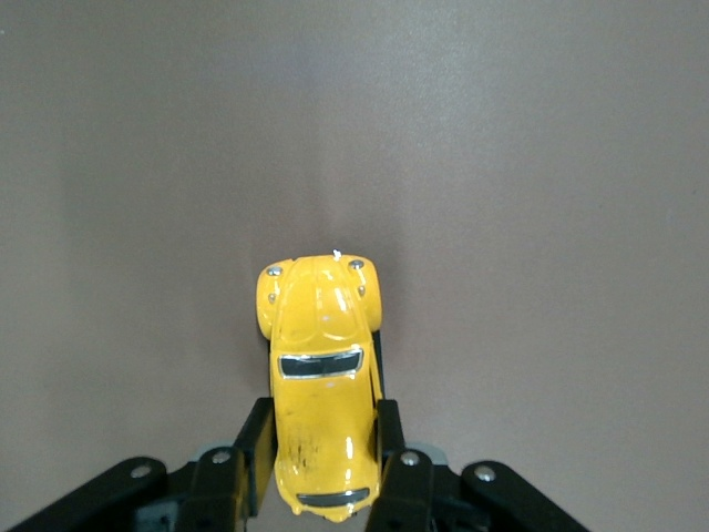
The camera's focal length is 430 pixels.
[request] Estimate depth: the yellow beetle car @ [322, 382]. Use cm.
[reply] around 14.8 centimetres
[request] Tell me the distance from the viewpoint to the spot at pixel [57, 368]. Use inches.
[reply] around 7.1 inches
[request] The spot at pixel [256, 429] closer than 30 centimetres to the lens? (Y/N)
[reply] Y
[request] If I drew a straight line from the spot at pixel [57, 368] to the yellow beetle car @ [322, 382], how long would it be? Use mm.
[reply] around 120 millimetres
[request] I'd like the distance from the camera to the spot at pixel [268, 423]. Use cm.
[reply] around 14.3 centimetres
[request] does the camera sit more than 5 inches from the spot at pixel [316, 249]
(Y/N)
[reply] Y
